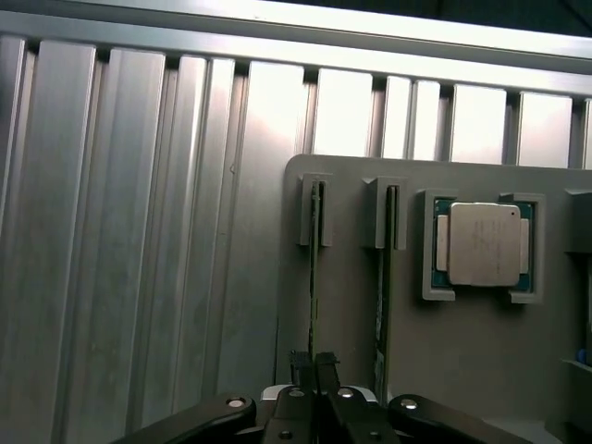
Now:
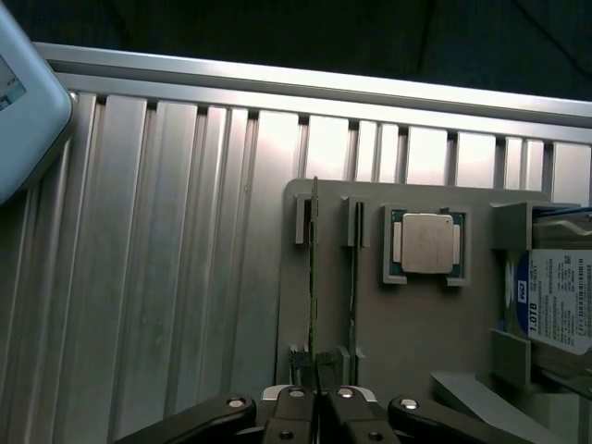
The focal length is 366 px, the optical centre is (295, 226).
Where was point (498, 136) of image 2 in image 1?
[575, 97]
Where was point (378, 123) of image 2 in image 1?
[413, 79]
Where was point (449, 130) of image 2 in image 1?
[508, 90]
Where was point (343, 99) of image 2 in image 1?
[366, 46]
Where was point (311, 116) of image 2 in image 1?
[321, 69]
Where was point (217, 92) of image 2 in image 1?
[194, 35]
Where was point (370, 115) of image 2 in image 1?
[402, 68]
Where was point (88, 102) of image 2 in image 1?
[14, 48]
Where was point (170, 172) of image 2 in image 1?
[129, 146]
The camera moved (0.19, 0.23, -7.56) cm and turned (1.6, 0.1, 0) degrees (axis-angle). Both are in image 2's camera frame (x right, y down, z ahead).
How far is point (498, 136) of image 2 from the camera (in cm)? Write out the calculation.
Match in image 1: (575, 97)
Lens distortion: small
With the camera's turn undone = (575, 97) rotated by (-1.6, -0.1, 0) degrees = (571, 109)
Disparity in x = 571 - 498 = 73 px
Pixels from centre = 571 - 295 = 276 px
Depth = (focal length · move right - pixels from centre · move ahead) / disparity = (366 · 0.19 - 276 · (-7.56)) / 73 = (69.54 - (-2086.56)) / 73 = 2156.1 / 73 = 29.5 cm
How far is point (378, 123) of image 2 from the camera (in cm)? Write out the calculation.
Match in image 1: (413, 79)
Lens distortion: small
With the camera's turn undone = (413, 79) rotated by (-1.6, -0.1, 0) degrees = (411, 91)
Disparity in x = 411 - 378 = 33 px
Pixels from centre = 411 - 295 = 116 px
Depth = (focal length · move right - pixels from centre · move ahead) / disparity = (366 · 0.19 - 116 · (-7.56)) / 33 = (69.54 - (-876.96)) / 33 = 946.5 / 33 = 28.7 cm
